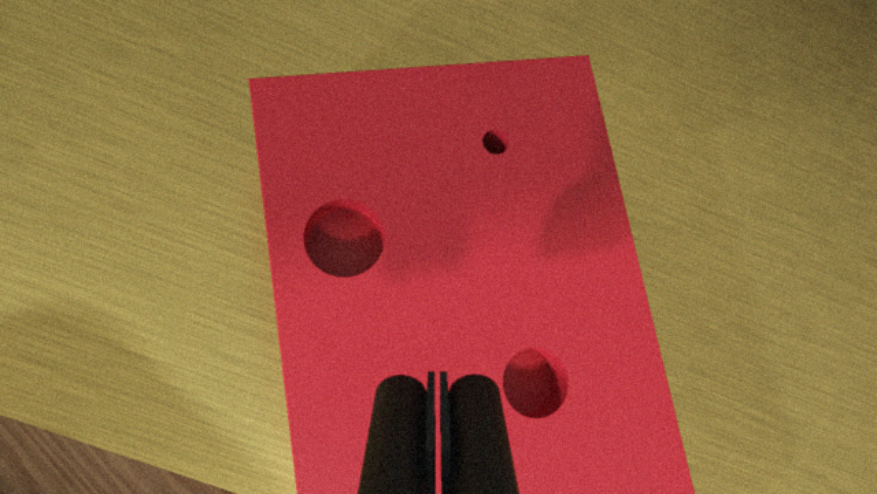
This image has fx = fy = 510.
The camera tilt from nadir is 15 degrees.
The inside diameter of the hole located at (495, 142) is 1 cm.
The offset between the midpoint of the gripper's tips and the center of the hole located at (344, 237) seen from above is 5 cm.
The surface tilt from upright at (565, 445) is 90 degrees.
